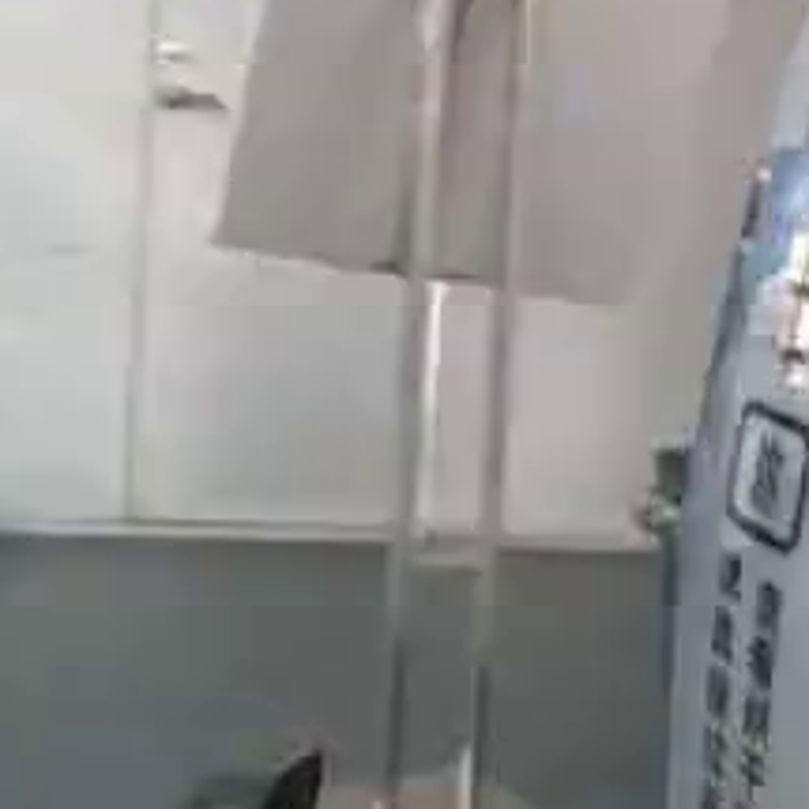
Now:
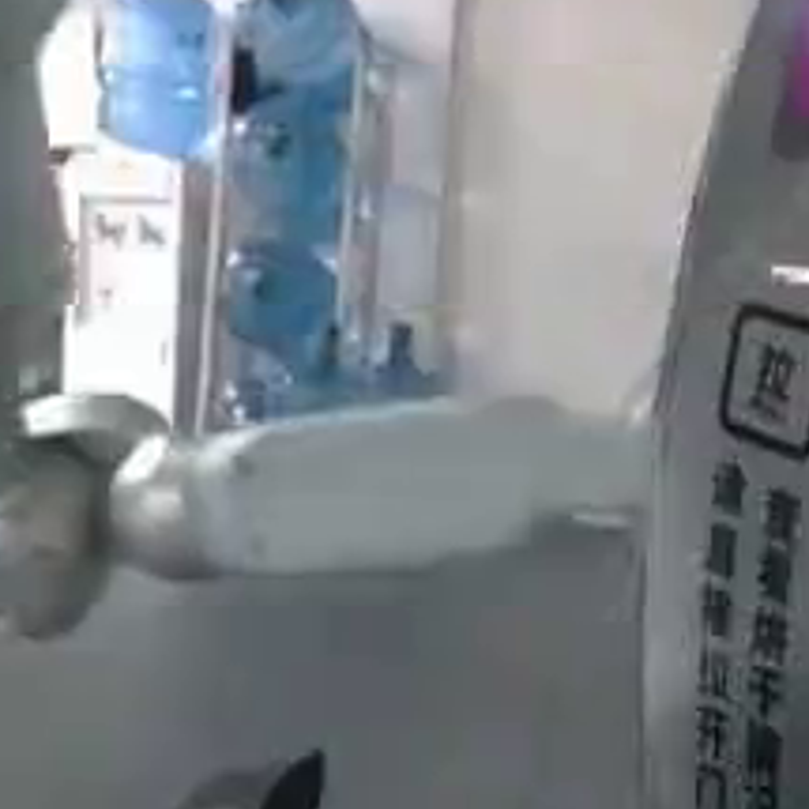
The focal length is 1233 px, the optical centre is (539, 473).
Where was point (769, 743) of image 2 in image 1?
moved
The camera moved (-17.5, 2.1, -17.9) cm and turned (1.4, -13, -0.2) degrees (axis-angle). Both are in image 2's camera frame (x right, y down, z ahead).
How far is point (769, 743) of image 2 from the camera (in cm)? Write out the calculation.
Match in image 1: it moved, so can't triangulate
Depth ~ 17.3 cm
